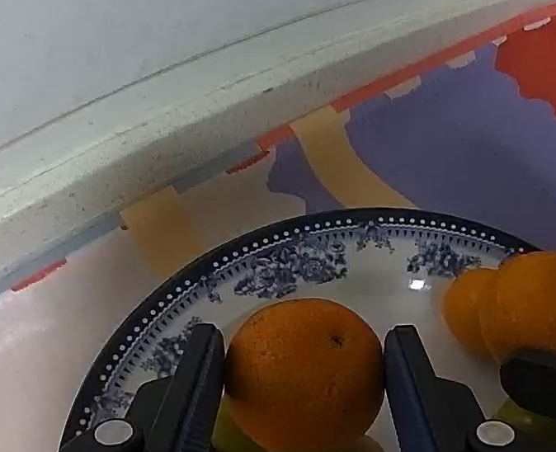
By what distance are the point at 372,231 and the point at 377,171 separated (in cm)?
4.4

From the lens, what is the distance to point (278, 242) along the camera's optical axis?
196 millimetres

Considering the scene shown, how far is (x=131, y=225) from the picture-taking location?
0.202m

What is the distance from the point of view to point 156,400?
3.52 inches

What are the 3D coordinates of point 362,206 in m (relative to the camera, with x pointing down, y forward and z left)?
(-0.009, 0.224, -0.038)

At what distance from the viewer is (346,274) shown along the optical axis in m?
0.191

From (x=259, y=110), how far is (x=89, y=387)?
0.441 ft

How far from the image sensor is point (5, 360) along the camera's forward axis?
17.2 cm

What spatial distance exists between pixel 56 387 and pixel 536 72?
31.7 centimetres

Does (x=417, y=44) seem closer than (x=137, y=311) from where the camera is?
No

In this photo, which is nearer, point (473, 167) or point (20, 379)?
point (20, 379)

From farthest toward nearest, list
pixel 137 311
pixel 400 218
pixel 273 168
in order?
1. pixel 273 168
2. pixel 400 218
3. pixel 137 311

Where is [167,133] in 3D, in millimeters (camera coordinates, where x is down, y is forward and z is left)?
(-37, 198, 45)

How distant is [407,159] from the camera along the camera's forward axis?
0.776 ft

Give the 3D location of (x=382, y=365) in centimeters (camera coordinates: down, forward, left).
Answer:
(3.3, 11.4, -2.4)

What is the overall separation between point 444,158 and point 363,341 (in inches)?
5.93

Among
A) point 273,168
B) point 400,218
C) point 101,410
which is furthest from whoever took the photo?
point 273,168

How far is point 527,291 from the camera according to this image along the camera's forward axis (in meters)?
0.121

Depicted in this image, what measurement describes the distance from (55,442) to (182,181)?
118 millimetres

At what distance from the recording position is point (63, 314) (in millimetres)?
183

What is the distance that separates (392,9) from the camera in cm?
24.7

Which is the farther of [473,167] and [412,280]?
[473,167]

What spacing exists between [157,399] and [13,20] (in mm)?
131
